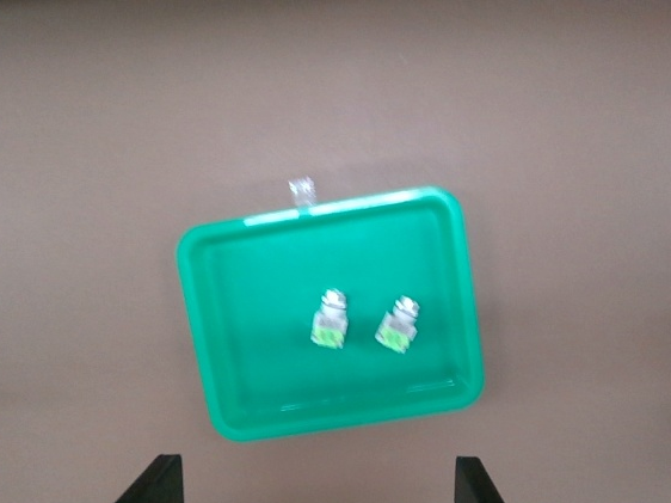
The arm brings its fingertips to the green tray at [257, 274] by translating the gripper 103 mm left, 49 mm up and 403 mm forward.
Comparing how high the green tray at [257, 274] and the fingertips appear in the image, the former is higher.
